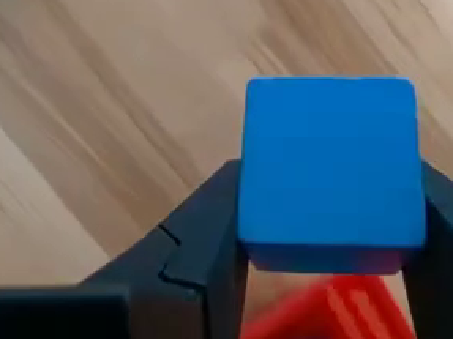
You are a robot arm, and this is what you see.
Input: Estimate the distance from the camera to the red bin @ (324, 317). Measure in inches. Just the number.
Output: 8.6
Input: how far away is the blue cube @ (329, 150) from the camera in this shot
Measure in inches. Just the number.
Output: 3.3
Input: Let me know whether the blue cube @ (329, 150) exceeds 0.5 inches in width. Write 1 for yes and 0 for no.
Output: 1
